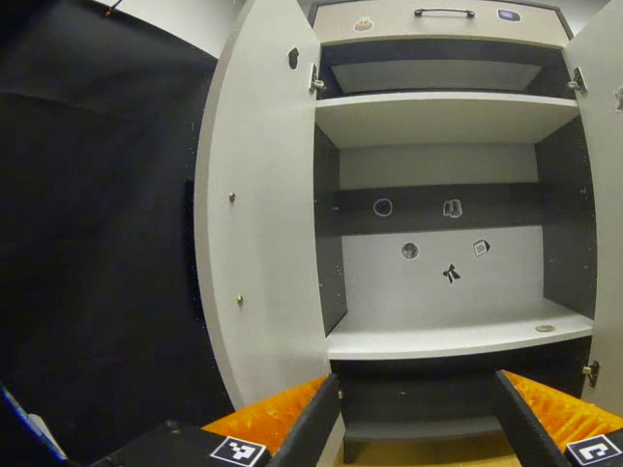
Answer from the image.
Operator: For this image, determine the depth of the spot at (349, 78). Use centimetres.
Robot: The spot at (349, 78) appears at a camera distance of 58.9 cm.
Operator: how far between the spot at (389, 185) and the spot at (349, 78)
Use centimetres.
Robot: The real-world distance between the spot at (389, 185) and the spot at (349, 78) is approximately 28.7 cm.
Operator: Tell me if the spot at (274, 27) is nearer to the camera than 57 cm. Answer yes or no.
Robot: yes
